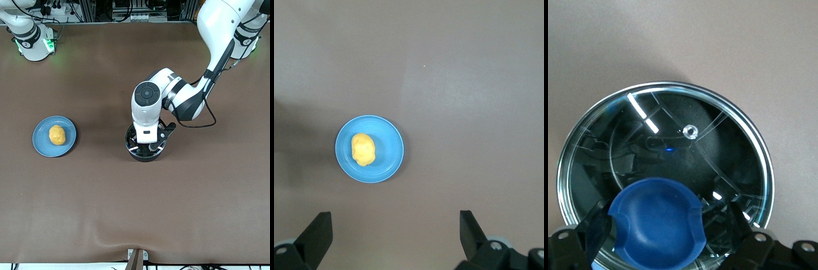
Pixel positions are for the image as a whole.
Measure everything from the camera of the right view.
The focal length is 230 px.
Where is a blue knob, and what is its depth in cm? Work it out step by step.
Pixel: (658, 223)
Opposite edges: (617, 229), (702, 219)
Apparent size = √((702 − 617)² + (229 − 219)²) = 86 px
Real size ≈ 5.2 cm
Depth = focal length × real size ÷ apparent size = 230 × 5.2 ÷ 86 = 13.9 cm
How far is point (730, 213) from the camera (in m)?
0.139
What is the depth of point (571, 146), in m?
0.172
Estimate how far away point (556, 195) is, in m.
0.271
